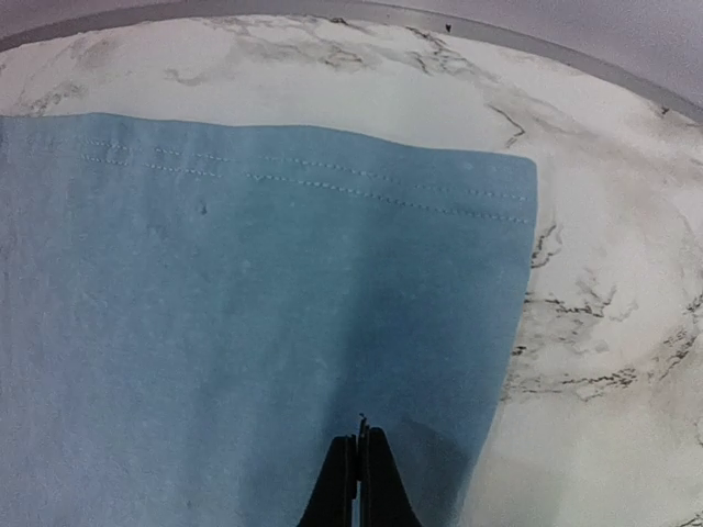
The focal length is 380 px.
Input: At what distance from the camera does the spot at (521,282) appear? [m] Roughly is fine.
Output: 0.11 m
Input: Depth estimate for the spot at (587,283), please. [m] Roughly is fine.
Output: 0.11 m
Input: Please report the distance between the lens and the spot at (488,278). [m] Roughly is fine.
Output: 0.11 m
Input: Give me the range from the camera to the spot at (477,56). [m] Roughly is fine.
Output: 0.13 m
Input: What's the z-distance of the spot at (310,134) from the camera? [m] Roughly is fine.
Output: 0.13 m
Input: From this vantage point, how far off is the spot at (579,142)? [m] Roughly is fine.
Output: 0.12 m
